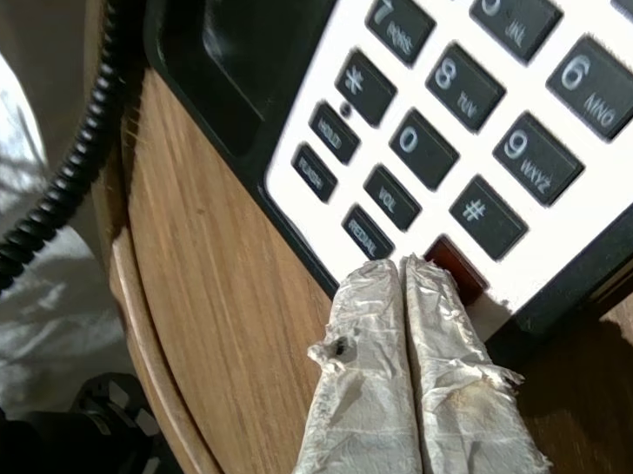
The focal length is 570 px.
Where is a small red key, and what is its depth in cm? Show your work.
Location: (458, 267)
Edge pixels: (433, 244), (478, 297)
Apparent size = √((478 − 433)² + (297 − 244)²) = 70 px
Real size ≈ 1.5 cm
Distance = focal length × real size / apparent size = 570 × 1.5 / 70 = 12.2 cm
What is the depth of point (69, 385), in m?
0.558
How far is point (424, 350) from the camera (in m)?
0.095
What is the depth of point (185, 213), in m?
0.239
